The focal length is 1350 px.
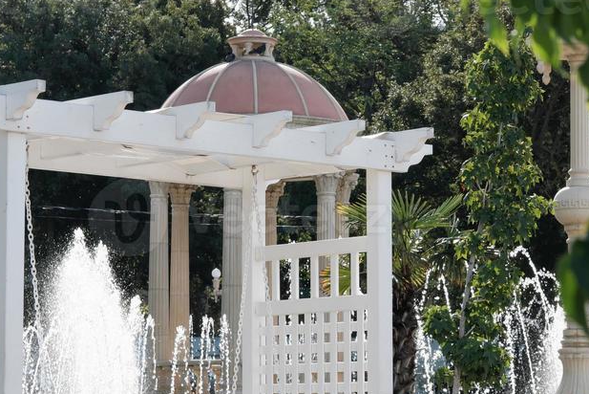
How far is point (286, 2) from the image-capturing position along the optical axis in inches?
1502

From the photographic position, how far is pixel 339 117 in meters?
16.5

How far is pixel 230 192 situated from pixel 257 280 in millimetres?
11881

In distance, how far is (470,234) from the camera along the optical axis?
17.9 metres

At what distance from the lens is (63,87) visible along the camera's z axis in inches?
1315

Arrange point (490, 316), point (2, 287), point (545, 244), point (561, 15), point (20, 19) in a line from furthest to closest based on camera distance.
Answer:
point (20, 19) > point (545, 244) > point (490, 316) > point (2, 287) > point (561, 15)

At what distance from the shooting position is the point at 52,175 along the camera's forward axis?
111ft

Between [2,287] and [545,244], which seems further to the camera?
[545,244]

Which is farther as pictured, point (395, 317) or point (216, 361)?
point (216, 361)

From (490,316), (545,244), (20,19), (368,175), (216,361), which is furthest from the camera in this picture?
(20,19)

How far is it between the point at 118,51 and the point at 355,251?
86.4ft

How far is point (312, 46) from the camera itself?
3240cm

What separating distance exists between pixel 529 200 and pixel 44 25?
60.3 ft

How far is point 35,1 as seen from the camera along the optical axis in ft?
110

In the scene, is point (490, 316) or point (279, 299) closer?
point (279, 299)

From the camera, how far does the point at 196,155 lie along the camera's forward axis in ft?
24.4

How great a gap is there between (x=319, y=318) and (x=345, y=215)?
1157cm

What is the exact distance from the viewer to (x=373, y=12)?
105 feet

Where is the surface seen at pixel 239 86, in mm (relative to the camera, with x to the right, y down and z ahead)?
(-651, -1318, 16410)

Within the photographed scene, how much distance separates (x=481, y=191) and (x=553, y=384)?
149 inches

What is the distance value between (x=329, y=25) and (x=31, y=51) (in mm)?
7058

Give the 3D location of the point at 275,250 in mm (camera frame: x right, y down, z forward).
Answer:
(-109, 310, 7928)

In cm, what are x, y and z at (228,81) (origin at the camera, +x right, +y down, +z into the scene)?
(-78, -139, 1655)
